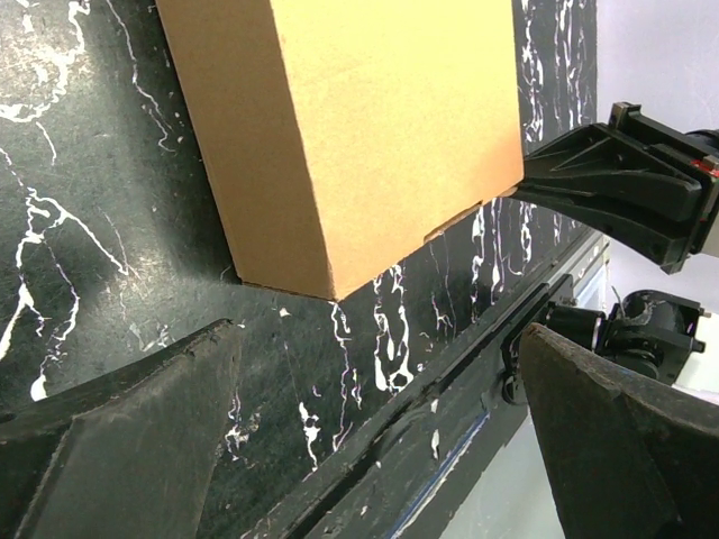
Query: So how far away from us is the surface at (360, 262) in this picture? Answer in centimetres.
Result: Roughly 19.5 centimetres
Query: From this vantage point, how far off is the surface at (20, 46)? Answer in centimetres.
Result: Roughly 15.2 centimetres
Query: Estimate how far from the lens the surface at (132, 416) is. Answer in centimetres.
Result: Roughly 8.9 centimetres
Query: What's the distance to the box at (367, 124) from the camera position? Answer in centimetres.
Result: Roughly 19.0 centimetres
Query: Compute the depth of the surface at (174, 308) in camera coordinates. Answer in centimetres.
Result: Roughly 20.0 centimetres
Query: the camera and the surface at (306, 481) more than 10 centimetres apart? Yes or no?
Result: Yes
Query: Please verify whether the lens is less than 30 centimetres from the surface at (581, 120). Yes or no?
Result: No
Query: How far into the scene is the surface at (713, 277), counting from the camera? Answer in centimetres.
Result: Roughly 66.6 centimetres
